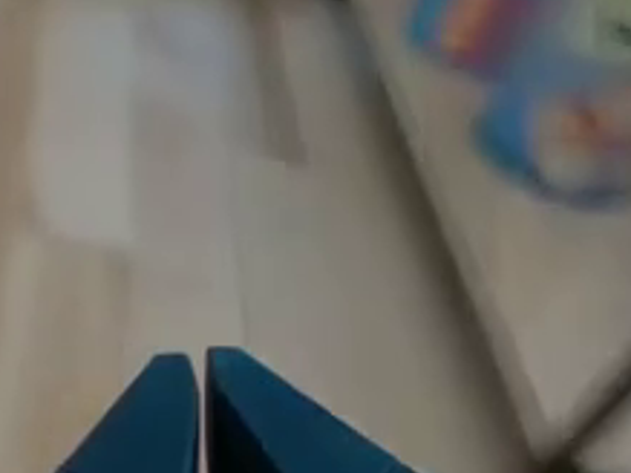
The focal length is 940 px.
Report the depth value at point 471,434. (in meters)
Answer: It's about 0.352 m away.
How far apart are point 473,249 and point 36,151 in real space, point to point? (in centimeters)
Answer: That's roughly 17.6 cm.
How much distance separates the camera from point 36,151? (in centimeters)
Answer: Maybe 37.6 cm.
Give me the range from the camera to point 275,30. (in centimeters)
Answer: Approximately 54.5 cm.
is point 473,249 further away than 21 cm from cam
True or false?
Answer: true
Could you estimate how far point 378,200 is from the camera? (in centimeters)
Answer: Around 44.7 cm.
